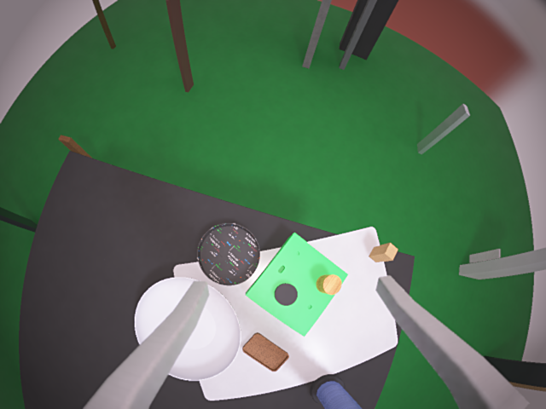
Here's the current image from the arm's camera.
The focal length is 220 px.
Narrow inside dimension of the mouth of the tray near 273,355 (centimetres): 5.4
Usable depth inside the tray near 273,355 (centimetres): 1.1
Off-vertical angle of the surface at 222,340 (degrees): 66
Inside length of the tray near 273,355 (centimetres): 9.6
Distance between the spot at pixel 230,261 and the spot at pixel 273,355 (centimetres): 25.2
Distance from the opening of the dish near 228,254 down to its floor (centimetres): 2.8
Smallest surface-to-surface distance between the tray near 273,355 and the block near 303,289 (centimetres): 5.7
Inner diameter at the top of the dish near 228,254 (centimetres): 13.8
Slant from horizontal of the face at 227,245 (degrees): 0
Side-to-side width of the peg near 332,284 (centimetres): 4.0
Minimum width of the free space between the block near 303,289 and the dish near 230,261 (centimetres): 1.3
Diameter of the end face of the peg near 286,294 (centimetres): 4.7
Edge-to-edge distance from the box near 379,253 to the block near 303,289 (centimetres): 10.1
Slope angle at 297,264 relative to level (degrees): 0
